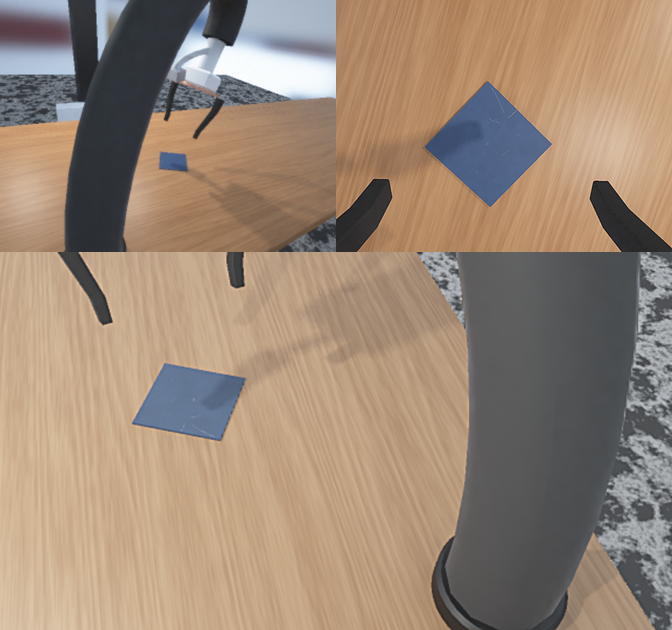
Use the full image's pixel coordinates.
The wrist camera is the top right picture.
Query: Tell me the distance from the viewpoint to the tile @ (488, 144). (Unit: centimetres) Format: JSON
Result: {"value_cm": 22.8}
Query: Give me the depth of point (382, 108). (Unit: centimetres) Format: JSON
Result: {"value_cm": 22.2}
Query: What's the distance to point (629, 144) from the camera position (centimetres)? Format: JSON
Result: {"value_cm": 23.8}
Query: How far from the camera would you say point (403, 89) is (centimetres)? Format: JSON
Result: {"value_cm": 22.1}
Query: How far off is point (623, 192) from whoever took this picture (centimetres)? Format: JSON
Result: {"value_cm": 24.2}
Query: please estimate depth for point (547, 30)
(Unit: centimetres) Format: JSON
Result: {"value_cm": 22.4}
Query: Point (345, 180) is how far from the camera (centimetres)? Format: JSON
Result: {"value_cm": 22.5}
Query: What's the depth to point (464, 250) (centimetres)? Format: JSON
Result: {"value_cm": 23.7}
